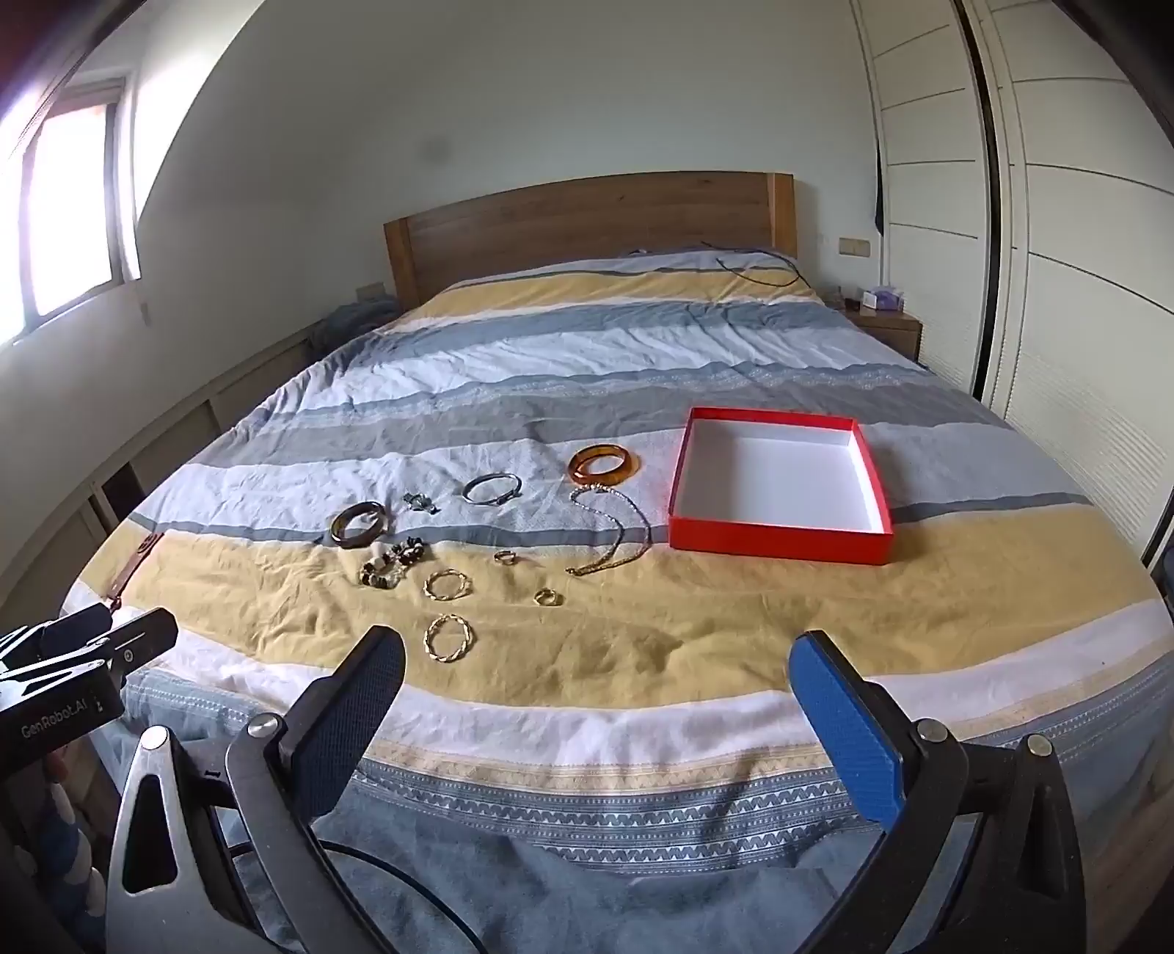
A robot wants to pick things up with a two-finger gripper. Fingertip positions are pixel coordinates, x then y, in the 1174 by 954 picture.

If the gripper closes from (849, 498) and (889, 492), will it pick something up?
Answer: No

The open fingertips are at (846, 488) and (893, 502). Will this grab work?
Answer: Yes

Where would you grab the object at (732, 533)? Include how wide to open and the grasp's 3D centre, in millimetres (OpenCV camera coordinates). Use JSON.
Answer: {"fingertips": [[845, 476], [882, 479]], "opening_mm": 46, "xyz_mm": [286, -24, 426]}

